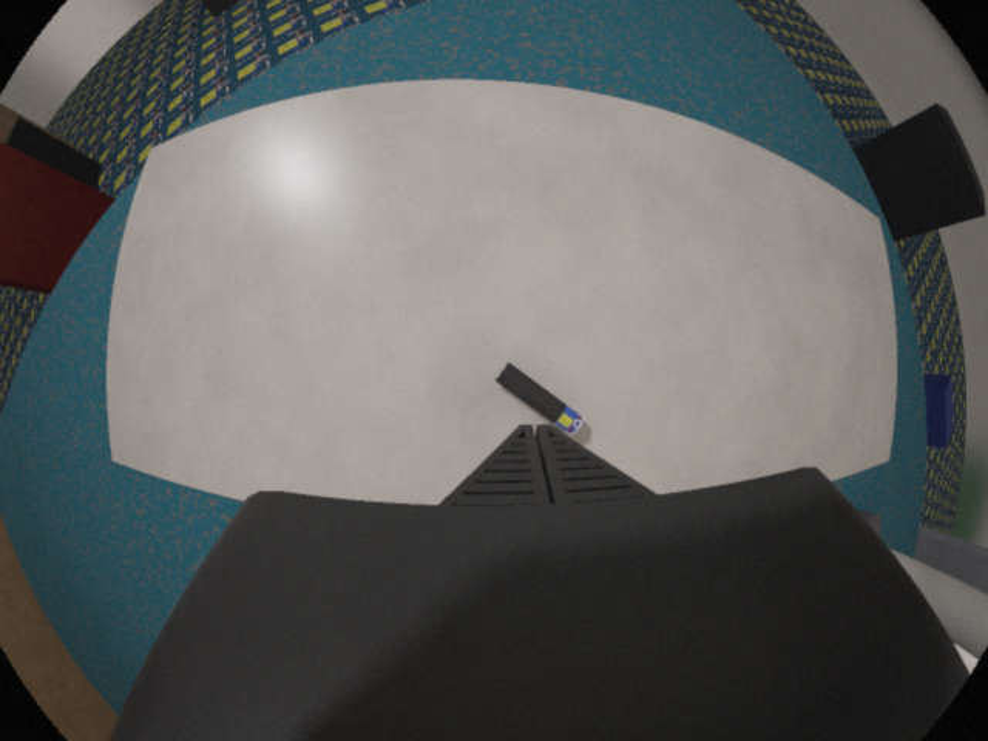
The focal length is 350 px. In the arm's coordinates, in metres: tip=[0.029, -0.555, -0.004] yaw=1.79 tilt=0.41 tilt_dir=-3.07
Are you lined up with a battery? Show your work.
Battery: pixel (539, 399)
Going straight down, the gripper lands at: (512, 409)
Error right in the image: about 0.011 m
Error up in the image: about 0.006 m
Image right, in the arm's axes = (cos(yaw), sin(yaw)) = (cos(1.79), sin(1.79)) = (-0.217, 0.976)
Image up, in the arm's axes = (-sin(yaw), cos(yaw)) = (-0.976, -0.217)
Move = error right * image right + error up * image up = 0.011 * (-0.217, 0.976) + 0.006 * (-0.976, -0.217) = (-0.008, 0.009) m
New position = tip + move = (0.029, -0.555) + (-0.008, 0.009) = (0.021, -0.546) m
Distance to move = sqrt((-0.008)^2 + 0.009^2) = 0.012 m
Lined up (within 0.02 m)? 0.012 < 0.02, so yes
